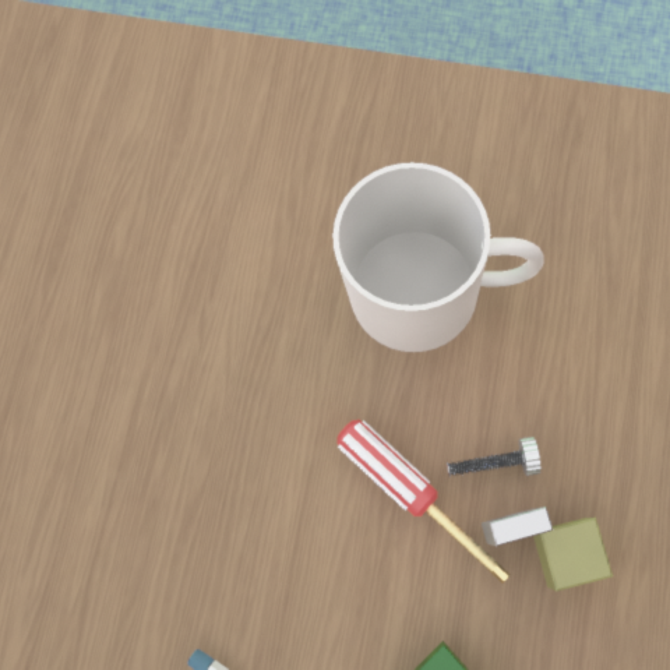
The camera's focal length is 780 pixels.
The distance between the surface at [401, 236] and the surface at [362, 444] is 15 centimetres.
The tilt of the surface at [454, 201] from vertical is 0°.
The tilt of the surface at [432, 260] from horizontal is 0°.
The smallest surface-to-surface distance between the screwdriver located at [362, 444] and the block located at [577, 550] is 2 centimetres.
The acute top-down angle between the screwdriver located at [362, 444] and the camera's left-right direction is 44°.
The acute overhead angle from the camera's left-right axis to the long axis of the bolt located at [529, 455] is 8°.
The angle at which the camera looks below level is 75°.
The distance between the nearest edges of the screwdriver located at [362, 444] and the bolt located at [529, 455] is 1 centimetre.
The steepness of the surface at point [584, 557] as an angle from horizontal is 0°.
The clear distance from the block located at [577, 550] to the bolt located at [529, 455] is 3 centimetres.
